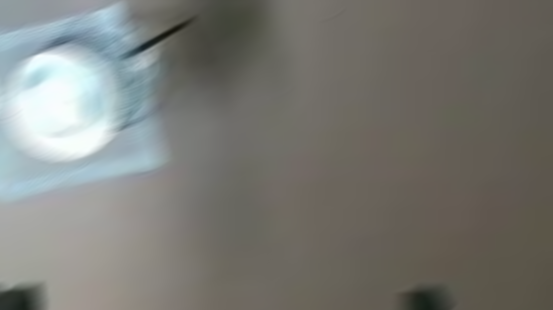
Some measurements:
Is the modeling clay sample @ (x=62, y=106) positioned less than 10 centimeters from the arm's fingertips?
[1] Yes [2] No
[2] No
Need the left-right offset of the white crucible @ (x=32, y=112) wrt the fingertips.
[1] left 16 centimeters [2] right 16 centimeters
[1] left 16 centimeters
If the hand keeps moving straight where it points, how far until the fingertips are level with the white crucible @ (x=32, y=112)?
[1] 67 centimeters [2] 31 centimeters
[2] 31 centimeters
